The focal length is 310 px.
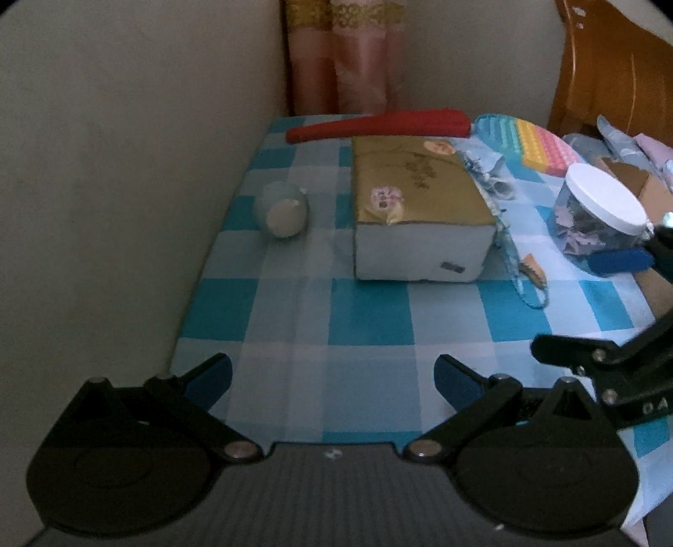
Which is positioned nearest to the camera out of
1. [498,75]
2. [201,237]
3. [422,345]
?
[422,345]

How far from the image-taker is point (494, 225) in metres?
0.18

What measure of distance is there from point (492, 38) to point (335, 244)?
1.14m

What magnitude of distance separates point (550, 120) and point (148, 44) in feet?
4.38

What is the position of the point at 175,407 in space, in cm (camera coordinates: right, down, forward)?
(-4.4, 3.5, 7.4)

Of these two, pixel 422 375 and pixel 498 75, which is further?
pixel 498 75

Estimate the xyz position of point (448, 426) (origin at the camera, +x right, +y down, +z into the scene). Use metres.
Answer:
(0.027, 0.034, 0.065)

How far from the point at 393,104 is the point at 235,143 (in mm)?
441

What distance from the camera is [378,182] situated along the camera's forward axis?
0.683 ft

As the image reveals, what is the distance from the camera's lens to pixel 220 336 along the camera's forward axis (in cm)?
20.4

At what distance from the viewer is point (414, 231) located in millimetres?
190

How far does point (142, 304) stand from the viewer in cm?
16.5

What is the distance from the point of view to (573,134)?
80.8cm

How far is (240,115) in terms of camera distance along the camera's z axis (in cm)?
31.9

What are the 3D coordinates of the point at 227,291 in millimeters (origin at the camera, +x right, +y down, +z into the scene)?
(-81, 7, 230)

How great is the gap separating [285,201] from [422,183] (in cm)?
10.4

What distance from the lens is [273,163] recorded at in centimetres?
36.0

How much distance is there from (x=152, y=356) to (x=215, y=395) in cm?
8.4

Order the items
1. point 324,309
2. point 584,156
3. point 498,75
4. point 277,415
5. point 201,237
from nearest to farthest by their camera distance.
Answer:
point 277,415
point 324,309
point 201,237
point 584,156
point 498,75

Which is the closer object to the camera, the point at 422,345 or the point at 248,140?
the point at 422,345

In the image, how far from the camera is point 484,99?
0.96m

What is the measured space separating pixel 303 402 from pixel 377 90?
20.84 inches
